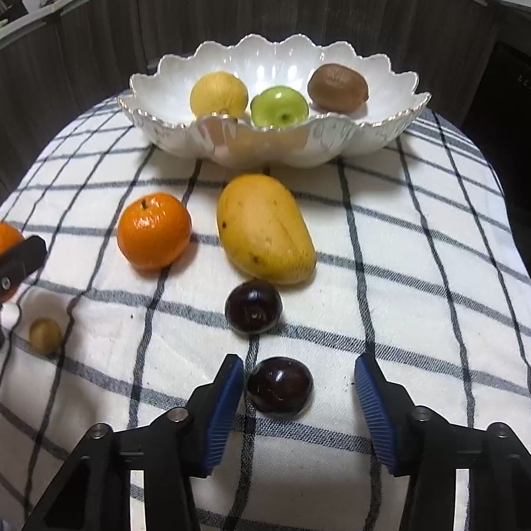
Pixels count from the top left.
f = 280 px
### Between the small brown fruit near (x=336, y=88) and the checked cloth, what's closest to the camera?
checked cloth

### Between the green fruit near (x=280, y=106) and the yellow fruit near (x=262, y=230), what's closest to the camera?
yellow fruit

### What is the direct line distance between the green fruit near (x=280, y=106) and the yellow fruit near (x=262, y=230) in centimetres? Just the number.
12.5

